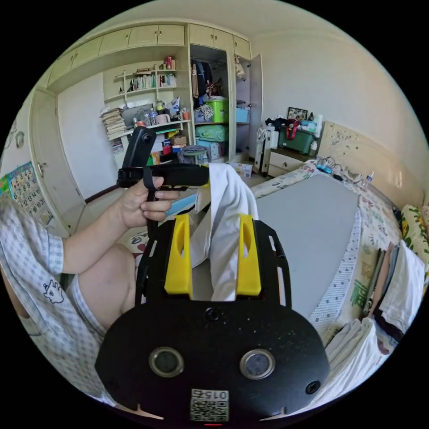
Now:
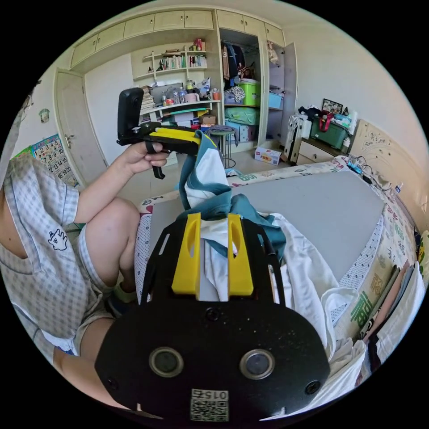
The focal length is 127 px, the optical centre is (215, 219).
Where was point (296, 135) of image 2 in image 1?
[264, 147]
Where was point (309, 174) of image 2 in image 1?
[285, 186]
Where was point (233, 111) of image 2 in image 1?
[203, 129]
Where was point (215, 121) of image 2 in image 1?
[186, 141]
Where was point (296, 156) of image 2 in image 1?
[267, 167]
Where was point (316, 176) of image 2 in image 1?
[293, 186]
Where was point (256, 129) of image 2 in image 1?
[226, 145]
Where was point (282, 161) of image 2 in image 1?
[254, 173]
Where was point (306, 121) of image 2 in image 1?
[274, 132]
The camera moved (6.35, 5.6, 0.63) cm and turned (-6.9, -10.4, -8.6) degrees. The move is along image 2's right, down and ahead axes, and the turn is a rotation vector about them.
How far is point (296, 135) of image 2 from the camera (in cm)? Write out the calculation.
In image 1: (264, 147)
Lens distortion: too large to triangulate
Depth ≈ 146.8 cm
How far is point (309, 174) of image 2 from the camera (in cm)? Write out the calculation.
In image 1: (285, 186)
Lens distortion: too large to triangulate
Depth ≈ 65.0 cm
